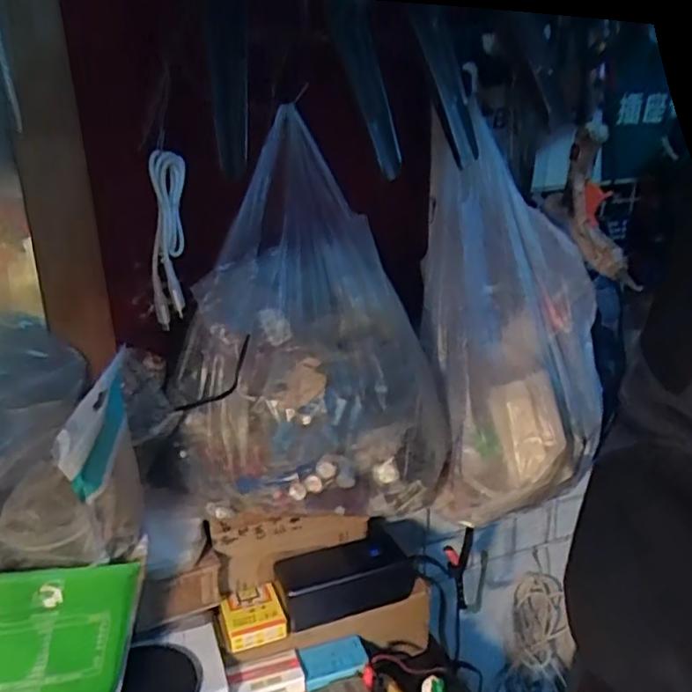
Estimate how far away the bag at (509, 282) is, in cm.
60.6
